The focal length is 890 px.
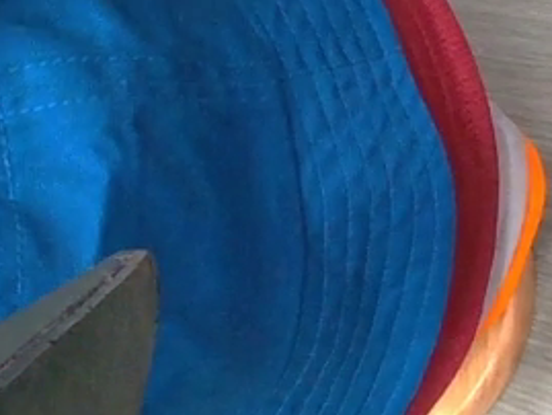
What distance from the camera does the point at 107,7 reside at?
214mm

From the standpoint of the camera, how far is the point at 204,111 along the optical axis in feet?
0.727

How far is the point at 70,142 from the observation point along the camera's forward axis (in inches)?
8.01

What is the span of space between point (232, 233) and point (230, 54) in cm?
4.7

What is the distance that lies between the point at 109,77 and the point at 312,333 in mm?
91

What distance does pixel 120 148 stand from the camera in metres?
0.206

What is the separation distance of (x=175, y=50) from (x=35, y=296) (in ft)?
0.220

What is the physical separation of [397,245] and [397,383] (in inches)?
1.78

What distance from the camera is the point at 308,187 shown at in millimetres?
241

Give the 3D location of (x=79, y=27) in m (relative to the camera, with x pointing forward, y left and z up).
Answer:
(0.210, 0.045, 0.042)

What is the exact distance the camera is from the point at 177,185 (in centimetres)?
21.3

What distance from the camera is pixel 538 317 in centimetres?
36.0

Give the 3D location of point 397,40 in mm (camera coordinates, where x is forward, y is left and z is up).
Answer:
(260, -36, 50)

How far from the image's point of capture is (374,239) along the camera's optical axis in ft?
0.817

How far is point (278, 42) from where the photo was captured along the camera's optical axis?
0.803 ft

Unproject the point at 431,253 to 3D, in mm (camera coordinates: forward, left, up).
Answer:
(254, -46, -13)
